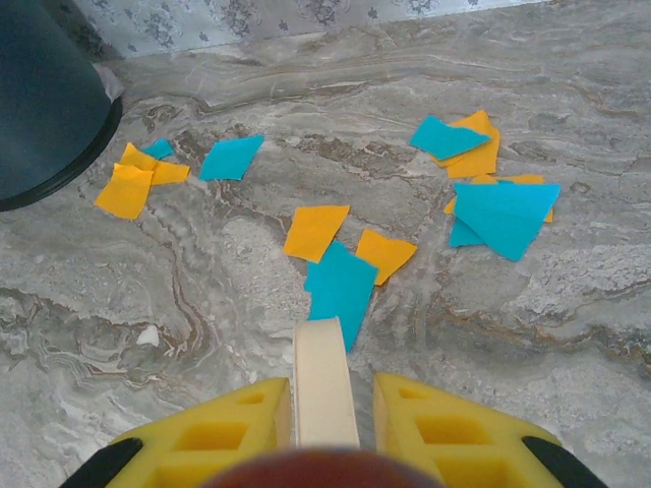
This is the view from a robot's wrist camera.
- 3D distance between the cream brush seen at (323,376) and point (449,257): 19 cm
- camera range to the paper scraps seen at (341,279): 32 cm
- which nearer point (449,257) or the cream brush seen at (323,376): the cream brush seen at (323,376)
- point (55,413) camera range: 32 cm
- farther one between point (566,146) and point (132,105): point (132,105)
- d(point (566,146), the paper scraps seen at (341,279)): 23 cm
